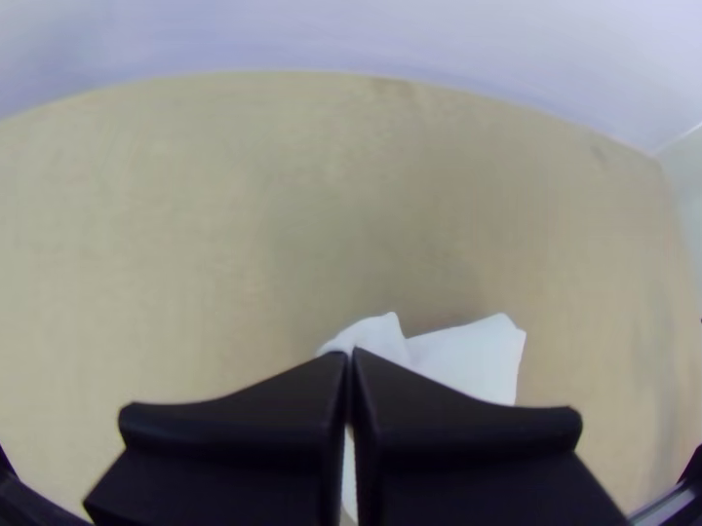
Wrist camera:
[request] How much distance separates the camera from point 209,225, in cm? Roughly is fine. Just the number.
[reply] 20
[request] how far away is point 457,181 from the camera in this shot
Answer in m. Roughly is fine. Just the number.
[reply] 0.26
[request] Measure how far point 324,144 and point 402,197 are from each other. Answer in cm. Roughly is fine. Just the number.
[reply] 7
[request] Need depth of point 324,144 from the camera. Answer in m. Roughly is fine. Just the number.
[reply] 0.24
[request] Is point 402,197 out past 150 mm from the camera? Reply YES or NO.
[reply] YES
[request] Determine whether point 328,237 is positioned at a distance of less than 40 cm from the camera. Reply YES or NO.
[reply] YES
